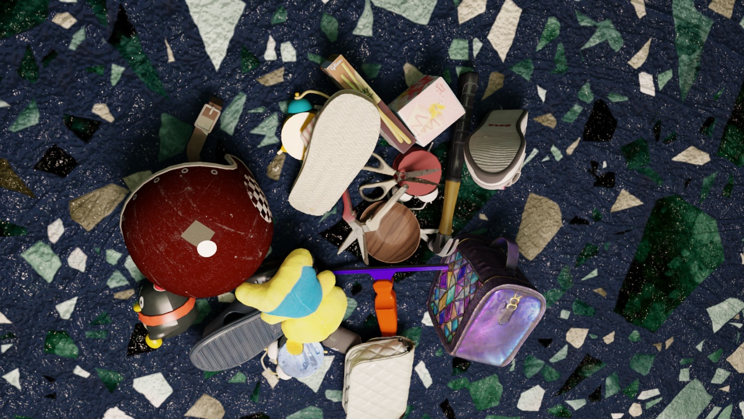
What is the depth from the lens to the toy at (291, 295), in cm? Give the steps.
Edge pixels: (235, 293), (347, 305)
Actual span parallel to the image plane ~ 19.6 cm
Span in the image = sqrt((347 - 235)**2 + (305 - 293)**2) = 113 px
Focal length ~ 530 px
Distance from the camera = focal length * actual span / span in the image = 530 * 19.6 / 113 = 91.9 cm
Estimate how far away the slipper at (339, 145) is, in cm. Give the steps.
Edge pixels: (359, 92), (316, 215)
Actual span parallel to the image plane ~ 22.1 cm
Span in the image = sqrt((359 - 316)**2 + (215 - 92)**2) = 130 px
Distance from the camera = focal length * actual span / span in the image = 530 * 22.1 / 130 = 90.1 cm
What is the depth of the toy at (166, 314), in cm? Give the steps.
Edge pixels: (134, 304), (191, 325)
Actual span parallel to the image plane ~ 10.5 cm
Span in the image = sqrt((191 - 134)**2 + (325 - 304)**2) = 61 px
Distance from the camera = focal length * actual span / span in the image = 530 * 10.5 / 61 = 91.2 cm
